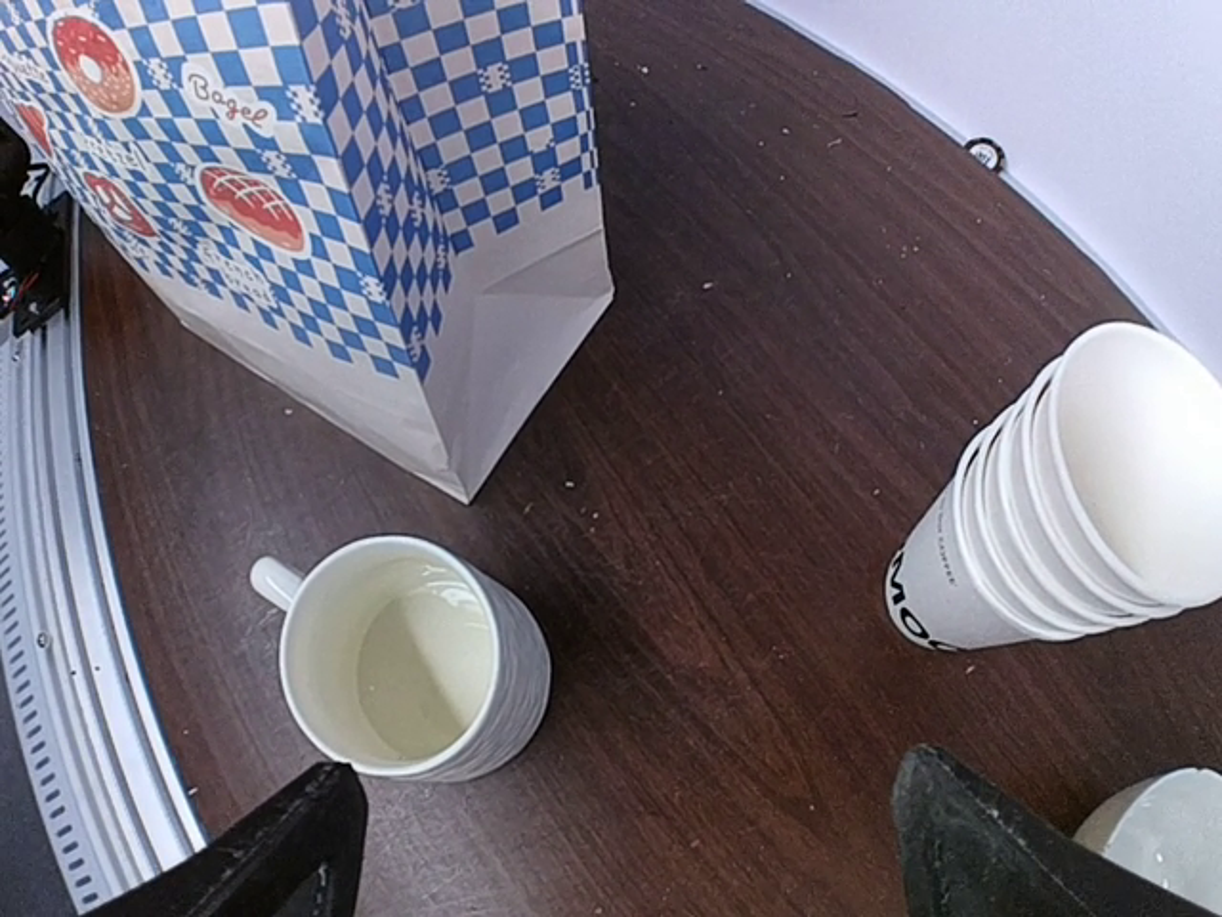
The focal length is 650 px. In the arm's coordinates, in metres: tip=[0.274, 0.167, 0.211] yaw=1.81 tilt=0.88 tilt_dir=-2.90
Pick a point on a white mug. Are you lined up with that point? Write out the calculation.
White mug: at (409, 660)
Where the gripper would land if lowered vertically: (635, 772)
Error right in the image ~ -0.106 m
Error up in the image ~ 0.052 m
Image right, in the arm's axes = (cos(yaw), sin(yaw)) = (cos(1.81), sin(1.81)) = (-0.237, 0.972)
Image up, in the arm's axes = (-sin(yaw), cos(yaw)) = (-0.972, -0.237)
Move = error right * image right + error up * image up = -0.106 * (-0.237, 0.972) + 0.052 * (-0.972, -0.237) = (-0.025, -0.115) m
Goal = tip + move = (0.274, 0.167) + (-0.025, -0.115) = (0.249, 0.052) m
Length of the move = sqrt((-0.025)**2 + (-0.115)**2) = 0.118 m
Lined up (within 0.02 m)? 0.118 >= 0.02, so no
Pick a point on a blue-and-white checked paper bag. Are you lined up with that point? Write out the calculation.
Blue-and-white checked paper bag: at (382, 191)
Where the gripper would land if lowered vertically: (635, 772)
Error right in the image ~ -0.073 m
Error up in the image ~ 0.164 m
Image right, in the arm's axes = (cos(yaw), sin(yaw)) = (cos(1.81), sin(1.81)) = (-0.237, 0.972)
Image up, in the arm's axes = (-sin(yaw), cos(yaw)) = (-0.972, -0.237)
Move = error right * image right + error up * image up = -0.073 * (-0.237, 0.972) + 0.164 * (-0.972, -0.237) = (-0.142, -0.110) m
Goal = tip + move = (0.274, 0.167) + (-0.142, -0.110) = (0.132, 0.057) m
Length of the move = sqrt((-0.142)**2 + (-0.110)**2) = 0.180 m
Lined up (within 0.02 m)? 0.180 >= 0.02, so no
